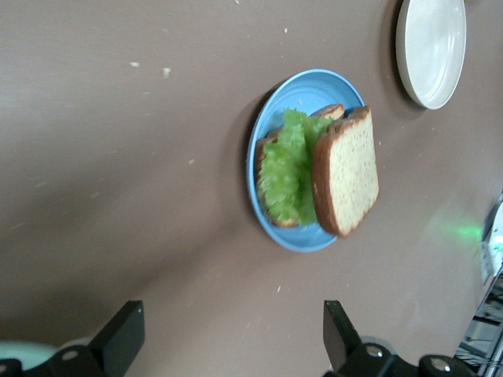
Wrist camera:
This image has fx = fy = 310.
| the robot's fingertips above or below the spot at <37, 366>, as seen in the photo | above |
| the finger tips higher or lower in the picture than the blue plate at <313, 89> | lower |
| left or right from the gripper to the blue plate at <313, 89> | right |
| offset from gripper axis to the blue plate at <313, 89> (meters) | 0.08 to the right / 0.16 up |
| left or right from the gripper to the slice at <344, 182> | right |
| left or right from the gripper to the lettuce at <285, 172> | right |
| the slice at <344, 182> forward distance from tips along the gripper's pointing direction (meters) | 0.12 |
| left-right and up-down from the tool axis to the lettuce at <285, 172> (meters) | 0.04 to the right / 0.07 up |
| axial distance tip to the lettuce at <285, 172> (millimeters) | 137 |
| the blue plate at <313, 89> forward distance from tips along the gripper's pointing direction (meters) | 0.19 |
